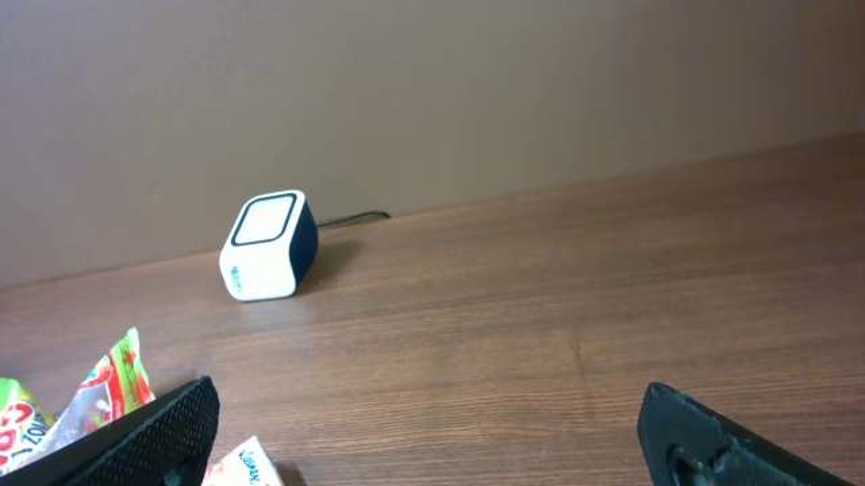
Query: how to center the jaws on the small packet at (25, 424)? left or right, up or down, how much
[inches]
Result: Left: 11.9 inches and down: 7.4 inches
Query: How far forward, along the gripper's axis, is the small packet at (25, 424) from the tips of the jaws in inches?
Result: 6.5 inches
